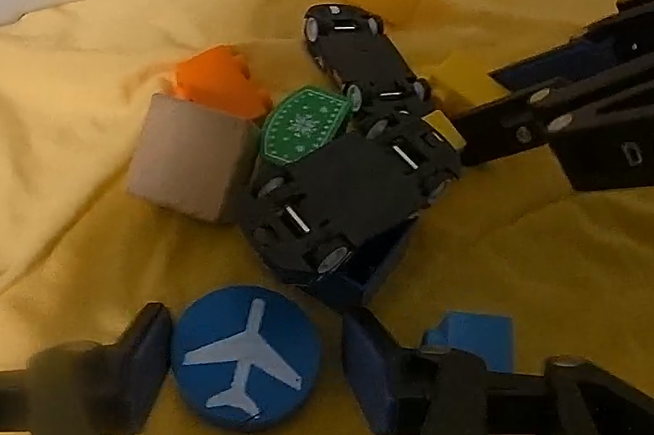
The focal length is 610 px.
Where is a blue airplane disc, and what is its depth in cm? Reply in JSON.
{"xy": [245, 356], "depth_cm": 14.3}
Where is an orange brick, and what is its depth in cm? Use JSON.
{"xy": [221, 87], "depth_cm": 19.3}
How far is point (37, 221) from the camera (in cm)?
17.0
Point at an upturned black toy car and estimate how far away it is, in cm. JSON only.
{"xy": [351, 201], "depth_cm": 15.0}
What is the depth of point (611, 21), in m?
0.169
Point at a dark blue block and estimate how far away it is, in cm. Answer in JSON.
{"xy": [364, 270], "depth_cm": 15.4}
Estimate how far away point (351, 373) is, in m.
0.126
